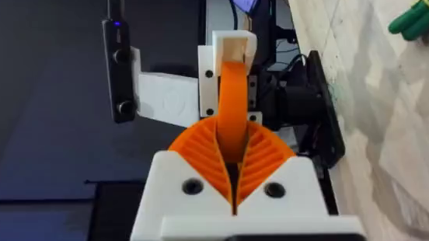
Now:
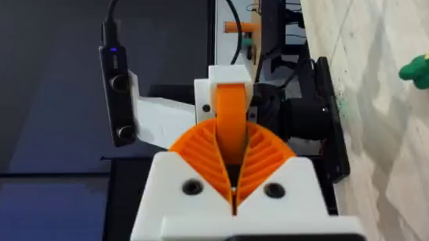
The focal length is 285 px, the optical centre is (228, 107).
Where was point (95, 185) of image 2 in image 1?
[77, 214]
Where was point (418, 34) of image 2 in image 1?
[402, 0]
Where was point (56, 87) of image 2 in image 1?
[43, 109]
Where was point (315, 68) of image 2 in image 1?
[306, 62]
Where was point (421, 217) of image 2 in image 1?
[418, 168]
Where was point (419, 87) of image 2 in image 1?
[406, 39]
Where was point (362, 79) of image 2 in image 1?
[353, 59]
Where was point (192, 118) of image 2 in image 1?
[194, 88]
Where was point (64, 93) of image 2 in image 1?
[51, 116]
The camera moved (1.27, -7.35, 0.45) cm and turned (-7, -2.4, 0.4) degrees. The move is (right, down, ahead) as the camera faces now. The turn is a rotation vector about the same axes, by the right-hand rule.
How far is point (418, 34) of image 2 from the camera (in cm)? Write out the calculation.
Match in image 1: (402, 0)
Lens distortion: small
Without the rotation = (402, 0) rotated by (7, 2.4, -0.4) degrees = (429, -47)
Parallax in y = -47 − 34 = -81 px
Pixels from centre = -47 − 107 = -154 px
Depth = (focal length × move down − pixels from centre × move ahead) ÷ parallax = (285 × (-7.35) − (-154) × 0.45) ÷ (-81) = (-2094.75 − (-69.3)) ÷ (-81) = -2025.45 ÷ (-81) = 25.0 cm
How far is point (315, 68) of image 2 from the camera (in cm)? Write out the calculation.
Match in image 1: (306, 62)
Lens distortion: small
Without the rotation = (306, 62) rotated by (7, 2.4, -0.4) degrees = (321, 24)
Parallax in y = 24 − 68 = -44 px
Pixels from centre = 24 − 107 = -83 px
Depth = (focal length × move down − pixels from centre × move ahead) ÷ parallax = (285 × (-7.35) − (-83) × 0.45) ÷ (-44) = (-2094.75 − (-37.35)) ÷ (-44) = -2057.4 ÷ (-44) = 46.8 cm
